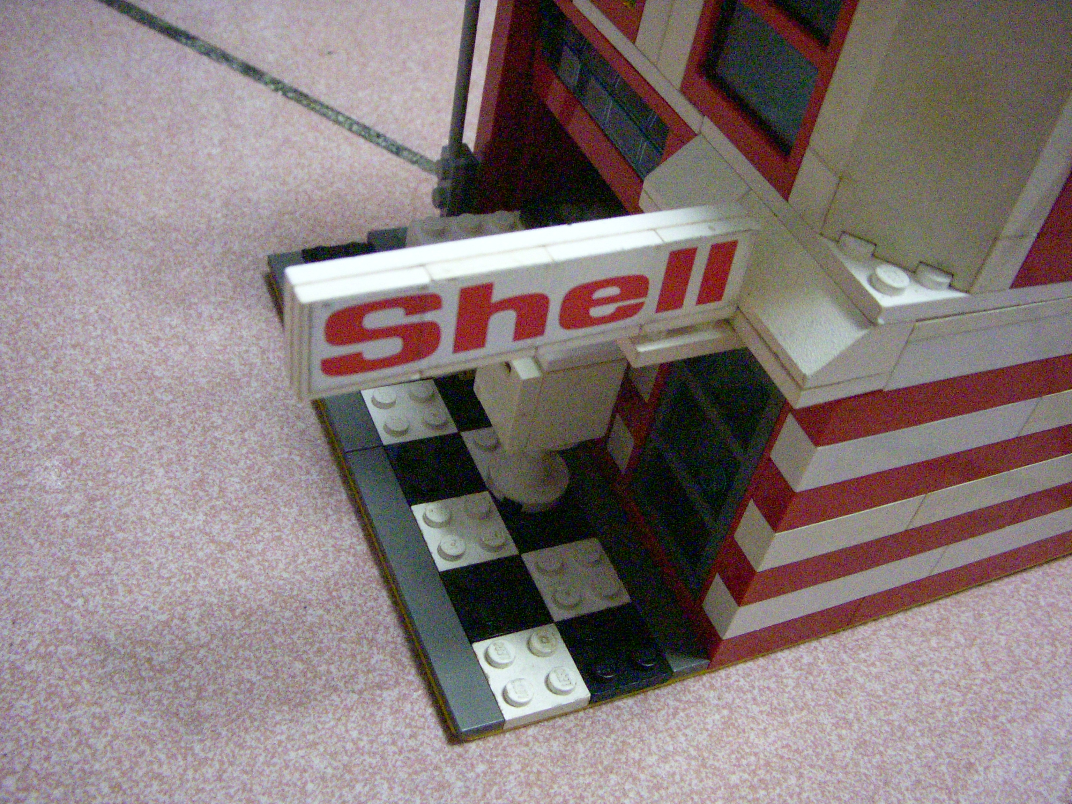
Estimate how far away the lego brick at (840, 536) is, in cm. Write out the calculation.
Endpoints: (735, 531), (907, 527)
Real size ≈ 2.8 cm
Size in pixels = √((907 − 735)² + (531 − 527)²) = 172 px
Focal length ≈ 1180 px
Depth = focal length × real size / size in pixels = 1180 × 2.8 / 172 = 19.2 cm
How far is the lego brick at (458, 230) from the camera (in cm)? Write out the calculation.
Endpoints: (406, 234), (519, 217)
Real size ≈ 2.4 cm
Size in pixels = √((519 − 406)² + (234 − 217)²) = 114 px
Depth = focal length × real size / size in pixels = 1180 × 2.4 / 114 = 24.8 cm
